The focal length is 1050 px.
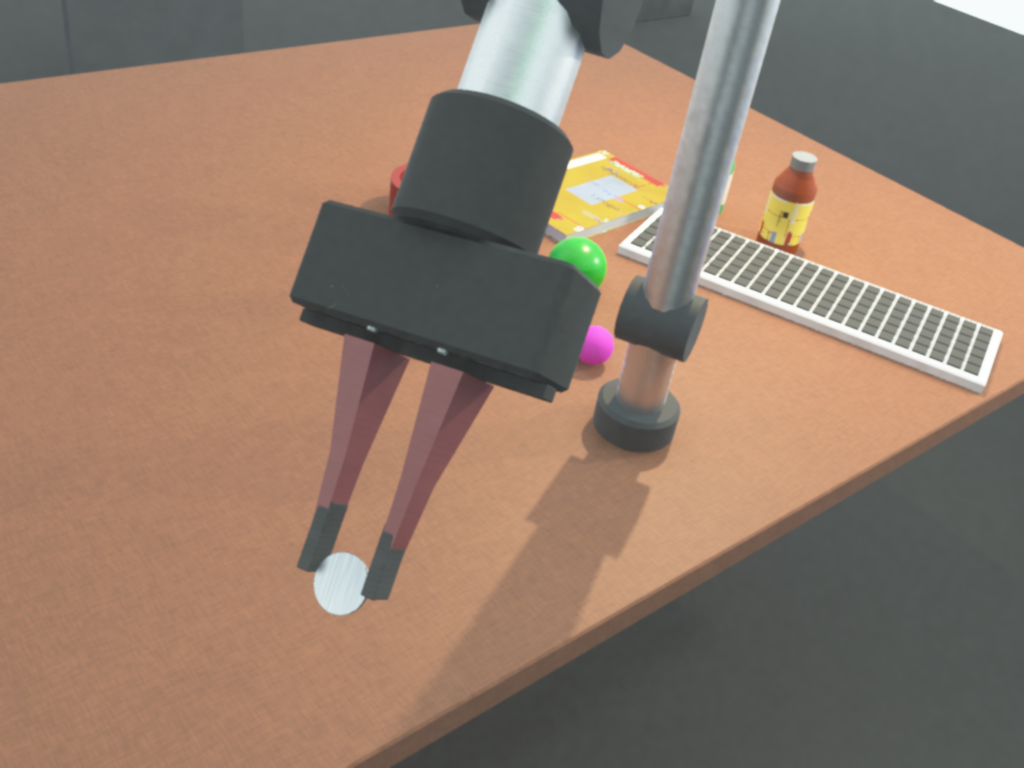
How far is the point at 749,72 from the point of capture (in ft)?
2.574

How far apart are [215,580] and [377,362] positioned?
0.417 meters

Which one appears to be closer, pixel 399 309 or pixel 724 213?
pixel 399 309

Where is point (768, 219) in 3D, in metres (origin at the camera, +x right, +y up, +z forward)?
(0.319, 0.204, 1.308)

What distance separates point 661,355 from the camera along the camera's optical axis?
922 millimetres

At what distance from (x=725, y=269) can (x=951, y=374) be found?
10.84 inches

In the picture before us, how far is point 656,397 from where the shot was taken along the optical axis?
95.2cm

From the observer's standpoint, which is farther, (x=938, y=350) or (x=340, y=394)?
(x=938, y=350)

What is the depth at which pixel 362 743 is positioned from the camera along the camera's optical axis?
2.272ft

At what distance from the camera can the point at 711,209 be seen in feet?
2.778

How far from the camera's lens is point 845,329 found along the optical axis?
3.843 feet

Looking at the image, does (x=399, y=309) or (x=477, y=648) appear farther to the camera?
(x=477, y=648)

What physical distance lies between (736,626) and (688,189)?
1.139m

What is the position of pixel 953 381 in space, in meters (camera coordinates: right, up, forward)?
(0.476, 0.003, 1.135)

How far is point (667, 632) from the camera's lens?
5.783ft

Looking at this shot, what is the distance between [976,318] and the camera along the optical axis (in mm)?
1260

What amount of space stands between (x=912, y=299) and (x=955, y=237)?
0.246m
